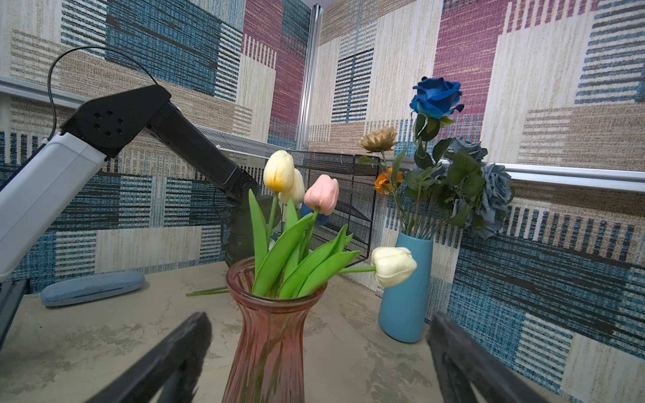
Turn the image a quarter turn anticlockwise: which of the yellow tulip seen at (x=278, y=168) or the pink vase is then nearer the left-hand edge? the yellow tulip
Would nudging the pink vase a little to the left in the camera's view make the gap between the pink vase and the gripper smaller or larger? larger
If the items were numbered upward starting from the bottom of the picture, which of the pink vase or the yellow tulip seen at (x=278, y=168) gets the smaller number? the pink vase
